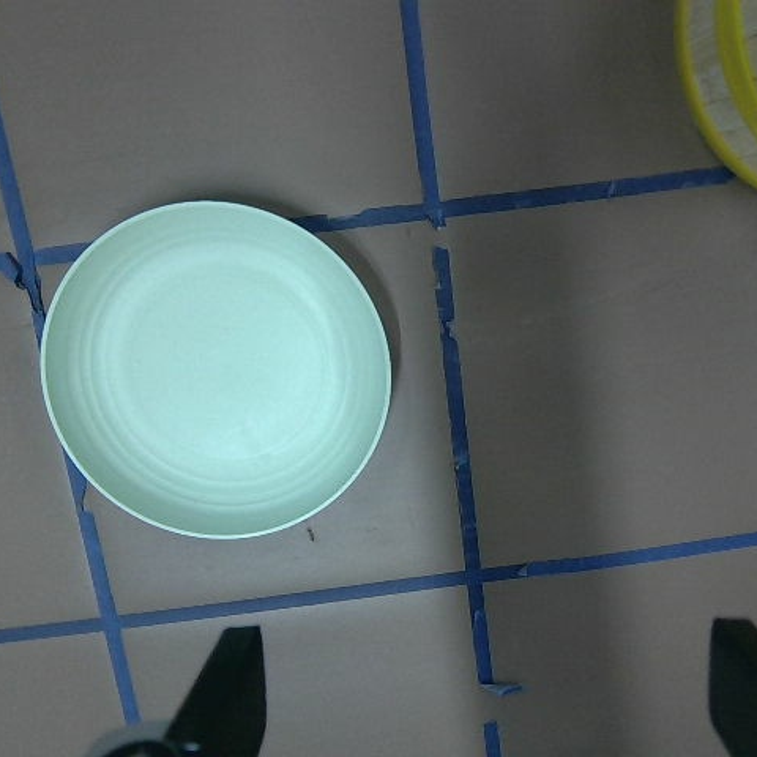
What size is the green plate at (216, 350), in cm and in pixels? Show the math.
Actual size ≈ 19.8 cm
Opposite edges: (41, 369), (390, 369)
Size in the image = 390 − 41 = 349 px
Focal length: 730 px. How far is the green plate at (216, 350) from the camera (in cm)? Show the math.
Distance = focal length × actual size ÷ size in the image = 730 × 19.8 ÷ 349 = 41.4 cm
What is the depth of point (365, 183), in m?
0.428
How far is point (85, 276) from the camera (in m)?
0.410
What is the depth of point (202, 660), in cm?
49.2
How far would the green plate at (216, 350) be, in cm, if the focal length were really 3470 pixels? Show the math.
Distance = focal length × actual size ÷ size in the image = 3470 × 19.8 ÷ 349 = 196.9 cm
